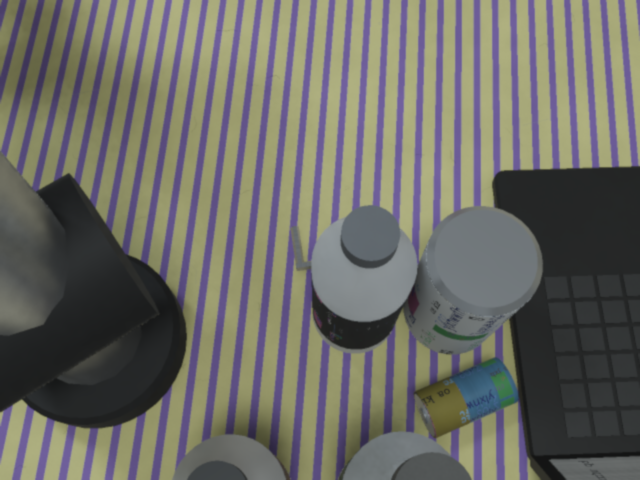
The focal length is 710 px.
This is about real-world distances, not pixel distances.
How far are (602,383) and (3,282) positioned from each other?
383mm

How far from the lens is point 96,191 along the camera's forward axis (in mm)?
547

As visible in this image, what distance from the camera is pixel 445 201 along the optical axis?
0.55 metres

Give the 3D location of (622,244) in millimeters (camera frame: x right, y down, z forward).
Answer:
(221, 3, 522)

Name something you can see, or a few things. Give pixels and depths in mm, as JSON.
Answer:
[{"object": "bottle", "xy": [361, 279], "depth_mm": 379}, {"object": "can", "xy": [472, 279], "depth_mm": 398}]

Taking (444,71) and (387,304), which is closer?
(387,304)

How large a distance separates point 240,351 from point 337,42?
268 mm

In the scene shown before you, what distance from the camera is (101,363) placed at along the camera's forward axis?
0.43m

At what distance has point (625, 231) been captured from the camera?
52.5 cm

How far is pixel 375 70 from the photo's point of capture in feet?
1.92

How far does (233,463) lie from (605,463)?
24.9 cm

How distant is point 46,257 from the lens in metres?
0.32

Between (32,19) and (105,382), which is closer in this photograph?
(105,382)

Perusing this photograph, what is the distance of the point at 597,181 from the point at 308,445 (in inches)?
11.39

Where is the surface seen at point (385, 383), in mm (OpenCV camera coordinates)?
(46, 100, 499)

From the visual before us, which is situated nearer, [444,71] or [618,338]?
[618,338]

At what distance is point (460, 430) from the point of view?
1.603 feet

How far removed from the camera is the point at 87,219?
34.8cm
